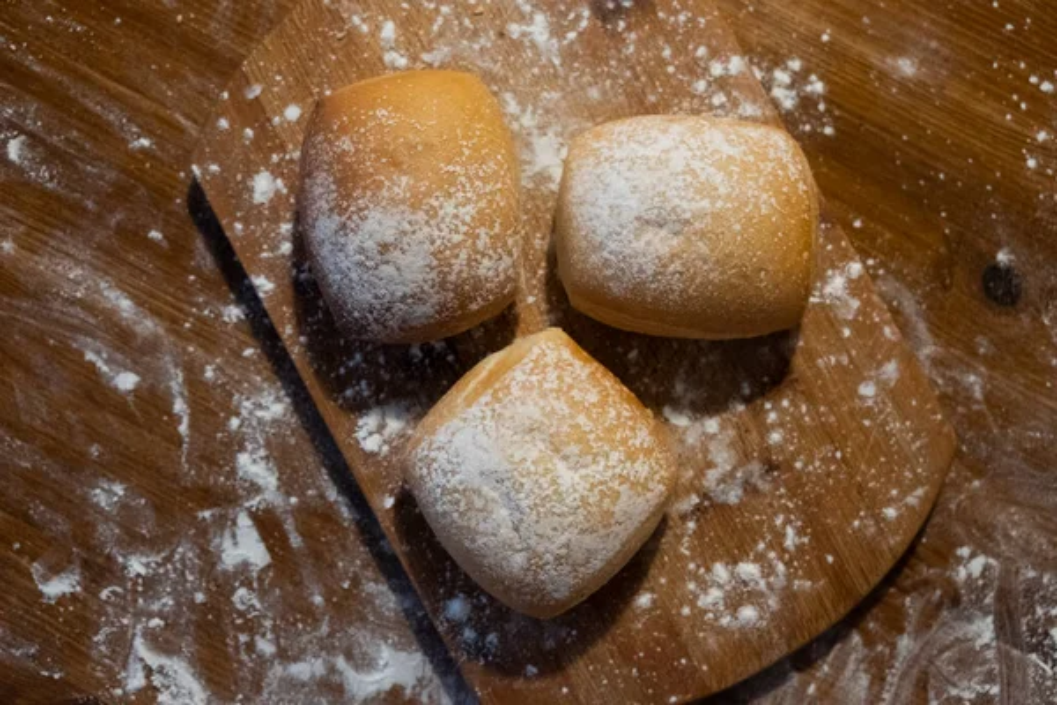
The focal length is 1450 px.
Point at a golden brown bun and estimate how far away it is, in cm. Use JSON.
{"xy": [541, 473], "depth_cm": 42.6}
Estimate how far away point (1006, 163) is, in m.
0.48
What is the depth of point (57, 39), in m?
0.48
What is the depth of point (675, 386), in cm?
46.6
